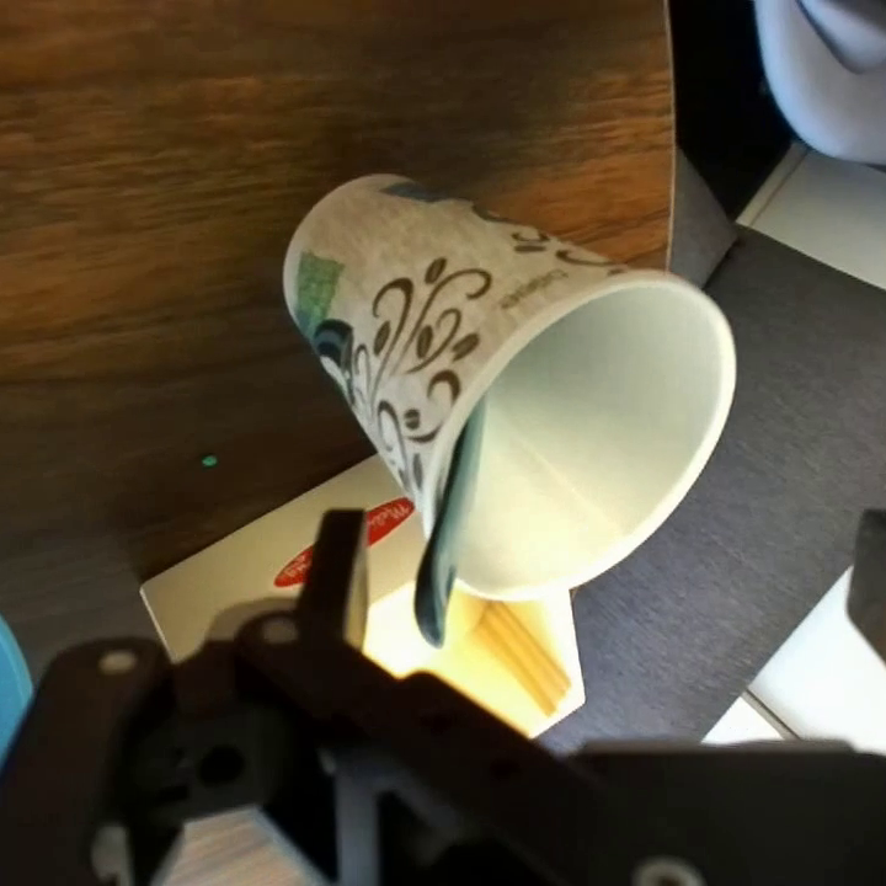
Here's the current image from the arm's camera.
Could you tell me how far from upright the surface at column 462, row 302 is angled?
6°.
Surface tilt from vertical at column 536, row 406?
26°.
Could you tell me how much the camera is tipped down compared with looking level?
44°.
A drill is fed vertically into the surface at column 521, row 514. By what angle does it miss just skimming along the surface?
15°.
